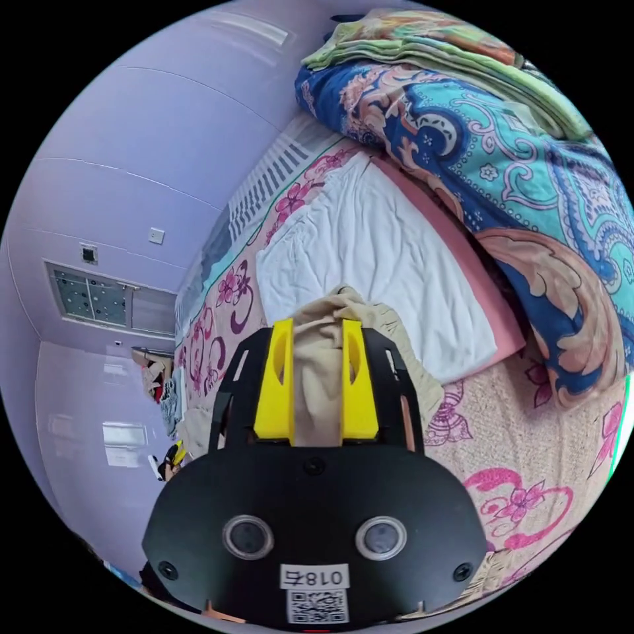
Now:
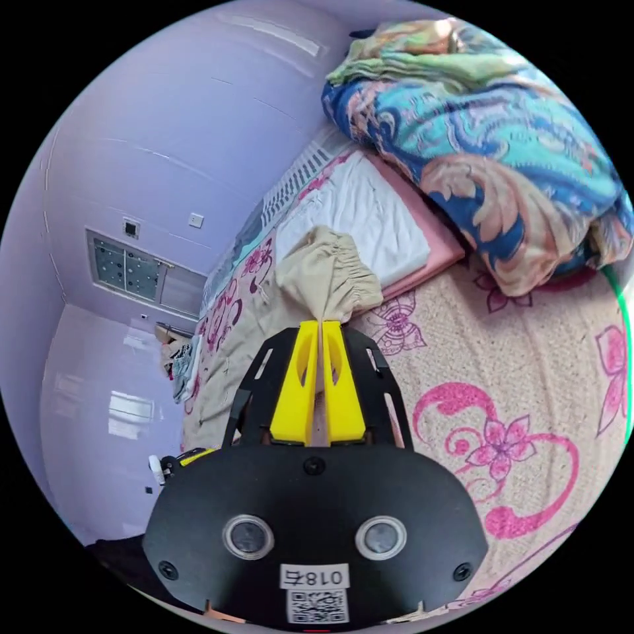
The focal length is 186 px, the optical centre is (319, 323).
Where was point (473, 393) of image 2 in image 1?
[508, 474]
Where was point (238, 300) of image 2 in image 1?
[218, 338]
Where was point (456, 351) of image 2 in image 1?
[499, 442]
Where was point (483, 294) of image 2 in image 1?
[533, 388]
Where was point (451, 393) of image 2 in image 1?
[489, 477]
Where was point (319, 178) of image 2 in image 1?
[301, 184]
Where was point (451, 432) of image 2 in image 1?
[485, 502]
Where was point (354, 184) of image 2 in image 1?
[365, 205]
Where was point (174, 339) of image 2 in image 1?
[152, 361]
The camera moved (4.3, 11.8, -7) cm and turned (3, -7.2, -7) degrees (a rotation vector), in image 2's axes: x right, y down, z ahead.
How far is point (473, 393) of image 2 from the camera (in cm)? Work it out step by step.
In image 1: (508, 474)
Lens distortion: too large to triangulate
Depth by eye ≈ 12.4 cm
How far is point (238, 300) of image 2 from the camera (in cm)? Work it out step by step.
In image 1: (218, 338)
Lens distortion: too large to triangulate
Depth by eye ≈ 60.8 cm
